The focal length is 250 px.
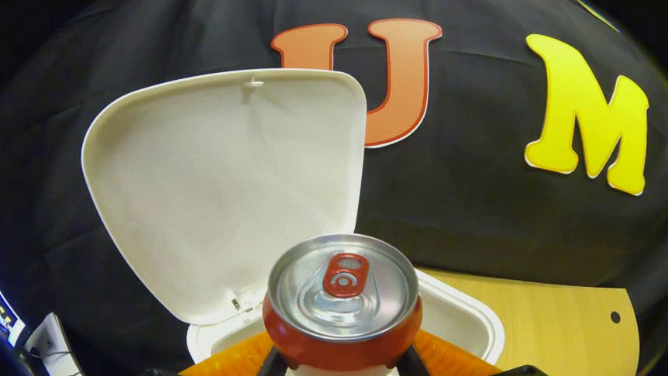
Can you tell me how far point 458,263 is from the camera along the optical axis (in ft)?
1.466

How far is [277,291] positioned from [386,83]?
1.251 ft

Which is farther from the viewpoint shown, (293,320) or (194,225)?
(194,225)

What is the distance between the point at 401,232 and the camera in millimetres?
444

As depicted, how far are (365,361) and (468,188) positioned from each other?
0.369m

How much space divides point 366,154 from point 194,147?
32.0 cm

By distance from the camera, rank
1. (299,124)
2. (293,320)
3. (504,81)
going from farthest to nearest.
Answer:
(504,81)
(299,124)
(293,320)

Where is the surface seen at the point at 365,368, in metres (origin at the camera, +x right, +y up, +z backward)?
(0.012, -0.081, -0.073)

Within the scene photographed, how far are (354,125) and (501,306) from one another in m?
0.506

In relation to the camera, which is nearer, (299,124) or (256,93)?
(256,93)

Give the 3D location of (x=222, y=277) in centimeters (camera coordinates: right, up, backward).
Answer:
(-8.4, -7.2, -16.0)

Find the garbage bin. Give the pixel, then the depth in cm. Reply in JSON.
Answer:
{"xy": [465, 315], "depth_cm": 14.8}

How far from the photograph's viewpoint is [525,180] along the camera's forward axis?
12.53 inches

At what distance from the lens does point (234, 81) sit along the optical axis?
12.6cm

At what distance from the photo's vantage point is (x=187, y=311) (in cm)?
13.9

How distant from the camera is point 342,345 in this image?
7.2cm

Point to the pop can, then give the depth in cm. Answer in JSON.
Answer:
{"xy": [342, 308], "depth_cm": 8.1}

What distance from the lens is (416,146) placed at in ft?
1.245

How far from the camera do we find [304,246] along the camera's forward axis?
10.5 centimetres
